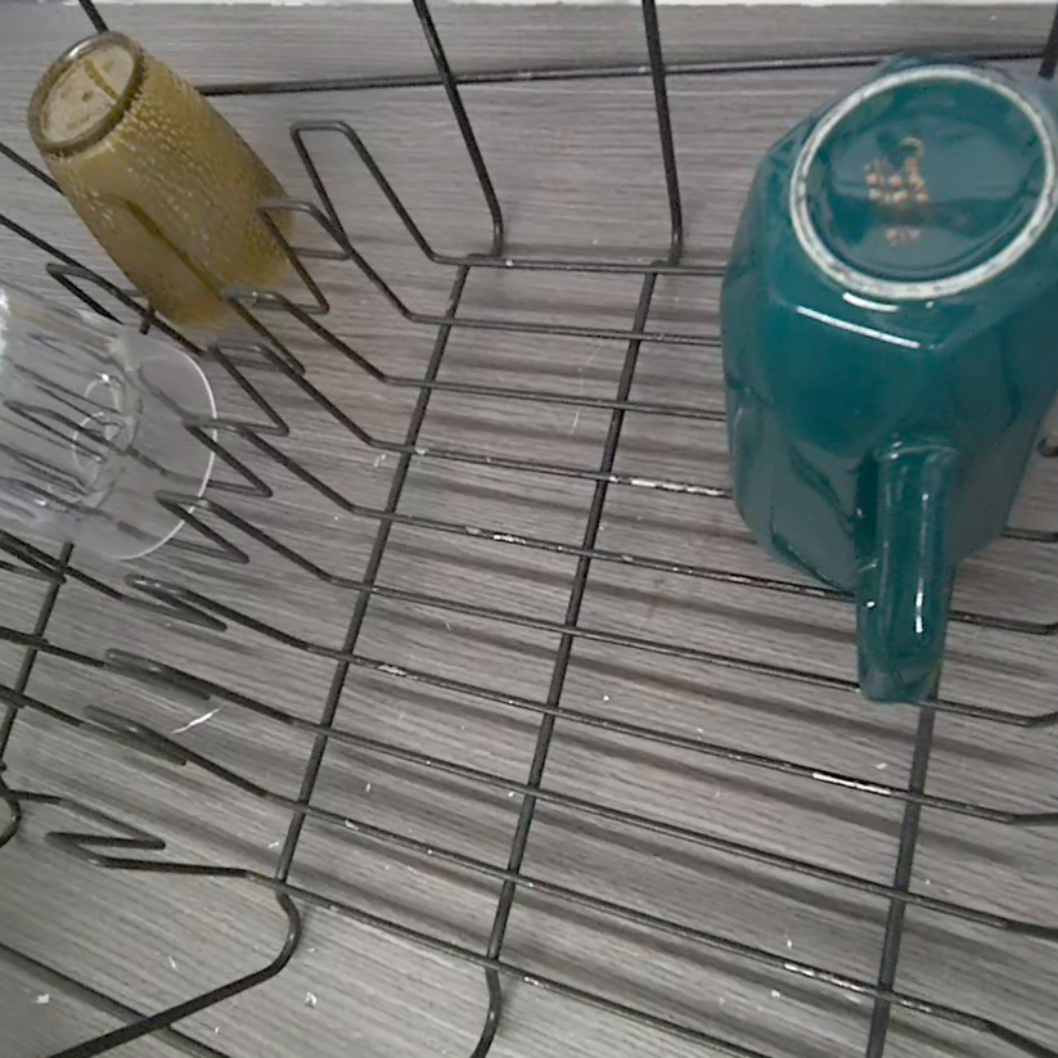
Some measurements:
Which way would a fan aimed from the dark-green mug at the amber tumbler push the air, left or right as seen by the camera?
left

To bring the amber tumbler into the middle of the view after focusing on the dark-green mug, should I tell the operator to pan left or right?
left

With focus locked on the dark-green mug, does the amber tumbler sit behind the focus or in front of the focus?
behind the focus

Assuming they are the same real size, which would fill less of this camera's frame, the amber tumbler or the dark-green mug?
the amber tumbler

